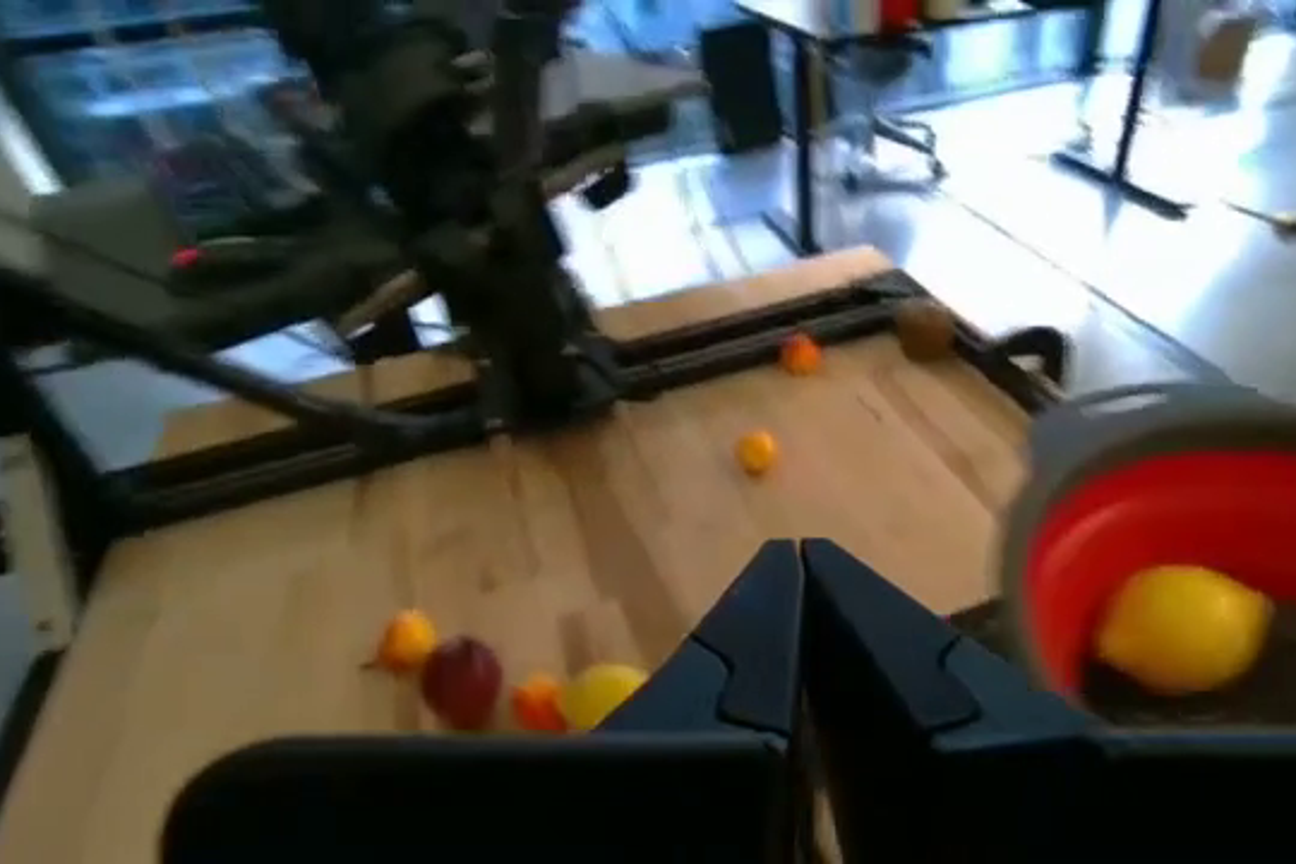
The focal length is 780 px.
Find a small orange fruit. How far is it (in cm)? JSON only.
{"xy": [409, 644], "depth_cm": 47.4}
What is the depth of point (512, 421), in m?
0.66
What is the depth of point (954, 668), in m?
0.07
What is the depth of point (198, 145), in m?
1.16
